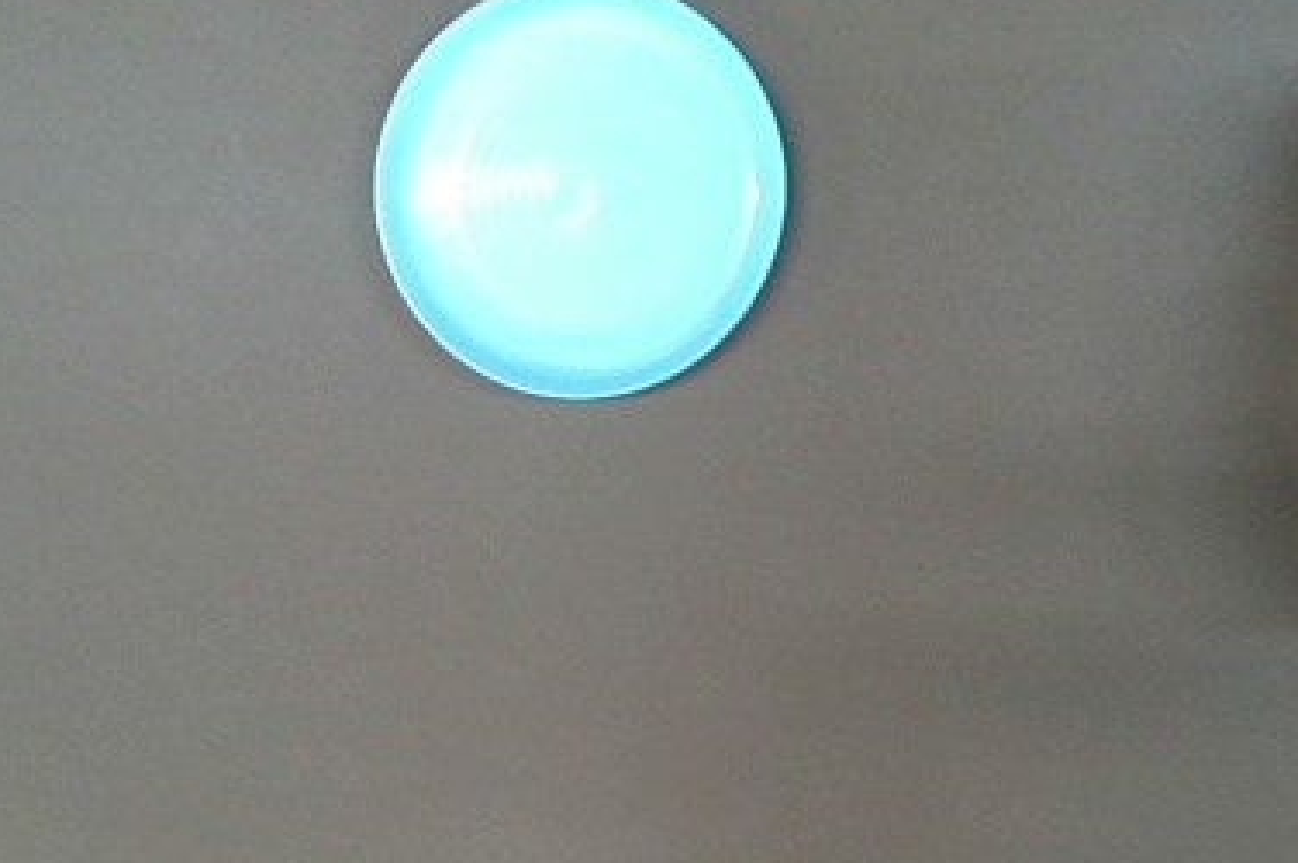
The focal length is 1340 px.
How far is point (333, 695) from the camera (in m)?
0.68
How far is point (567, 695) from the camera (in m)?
0.67
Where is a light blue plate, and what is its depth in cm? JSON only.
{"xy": [581, 160], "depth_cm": 61.5}
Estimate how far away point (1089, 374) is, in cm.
61.8
